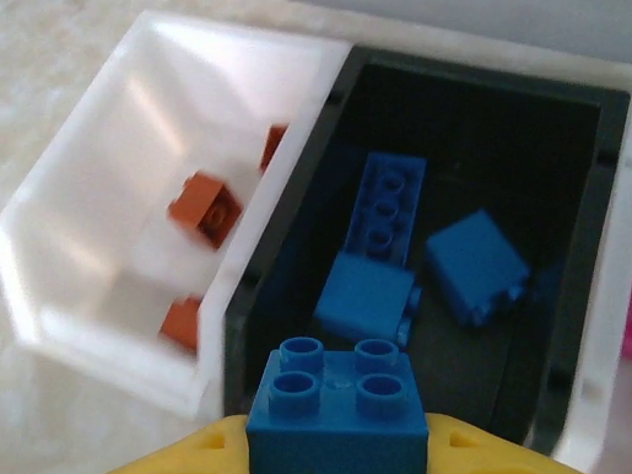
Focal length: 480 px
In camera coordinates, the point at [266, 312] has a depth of 19.1 cm.
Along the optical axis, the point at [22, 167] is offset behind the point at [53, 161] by 10.8 cm.
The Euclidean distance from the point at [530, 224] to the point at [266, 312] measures 15.2 cm.
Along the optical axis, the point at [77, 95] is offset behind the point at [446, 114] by 13.4 cm.
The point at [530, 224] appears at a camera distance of 25.4 cm.
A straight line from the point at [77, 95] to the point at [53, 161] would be 15.8 cm long.
